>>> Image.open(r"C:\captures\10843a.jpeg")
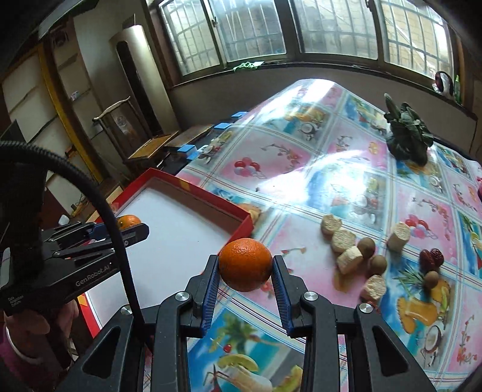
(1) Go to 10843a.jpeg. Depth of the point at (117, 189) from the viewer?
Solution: Roughly 142 centimeters.
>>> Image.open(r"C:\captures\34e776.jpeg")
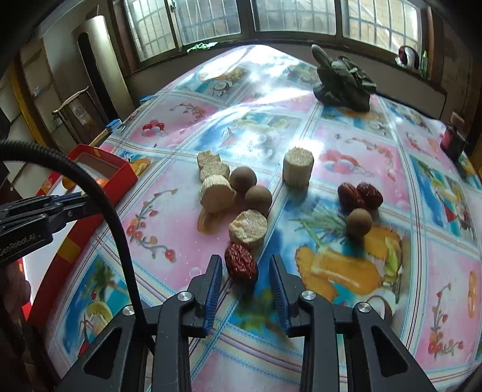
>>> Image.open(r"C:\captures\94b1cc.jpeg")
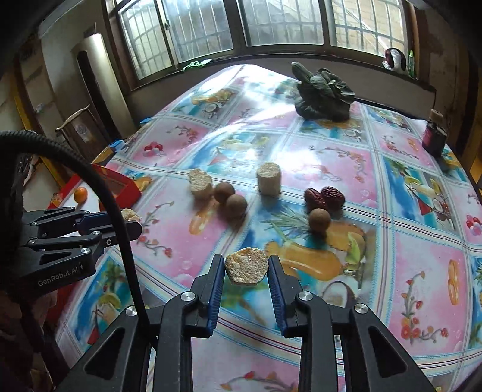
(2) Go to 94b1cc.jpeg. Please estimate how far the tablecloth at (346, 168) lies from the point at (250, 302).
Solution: Roughly 20 centimeters.
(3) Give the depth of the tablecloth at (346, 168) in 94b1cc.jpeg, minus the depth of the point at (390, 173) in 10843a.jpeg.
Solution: -4 centimeters.
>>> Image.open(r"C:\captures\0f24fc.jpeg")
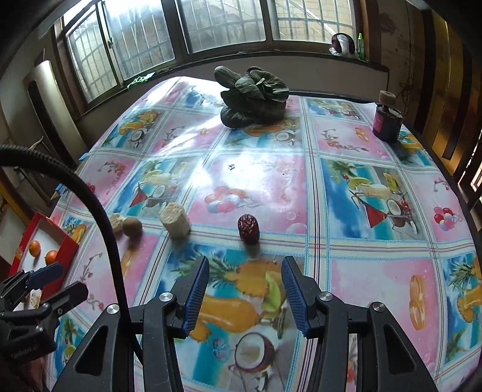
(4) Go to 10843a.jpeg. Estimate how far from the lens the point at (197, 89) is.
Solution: Roughly 141 centimeters.
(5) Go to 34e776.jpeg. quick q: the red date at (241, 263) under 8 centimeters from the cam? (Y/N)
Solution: N.
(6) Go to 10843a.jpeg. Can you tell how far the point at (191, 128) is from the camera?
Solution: Roughly 142 centimeters.
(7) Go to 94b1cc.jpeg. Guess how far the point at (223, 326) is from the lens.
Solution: Roughly 13 centimeters.
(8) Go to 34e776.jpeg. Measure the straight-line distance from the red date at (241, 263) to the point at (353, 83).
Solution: Roughly 37 centimeters.
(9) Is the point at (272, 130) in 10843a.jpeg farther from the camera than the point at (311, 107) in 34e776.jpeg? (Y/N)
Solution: Y.
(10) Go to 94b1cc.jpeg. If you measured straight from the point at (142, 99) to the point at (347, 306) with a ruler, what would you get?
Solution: Roughly 212 centimeters.
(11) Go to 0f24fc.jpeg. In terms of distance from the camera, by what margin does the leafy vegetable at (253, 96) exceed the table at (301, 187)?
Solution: Roughly 9 centimeters.
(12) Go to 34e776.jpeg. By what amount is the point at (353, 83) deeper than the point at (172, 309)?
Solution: Roughly 17 centimeters.
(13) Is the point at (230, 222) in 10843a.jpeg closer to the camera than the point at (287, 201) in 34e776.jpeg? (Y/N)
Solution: N.
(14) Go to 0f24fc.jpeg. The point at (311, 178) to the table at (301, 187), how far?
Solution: Roughly 2 centimeters.
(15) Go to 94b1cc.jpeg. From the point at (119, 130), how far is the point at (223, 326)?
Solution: Roughly 202 centimeters.
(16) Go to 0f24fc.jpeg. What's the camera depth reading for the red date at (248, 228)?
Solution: Roughly 16 centimeters.
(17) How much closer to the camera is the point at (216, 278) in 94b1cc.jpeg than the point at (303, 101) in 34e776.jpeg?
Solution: 19 centimeters.
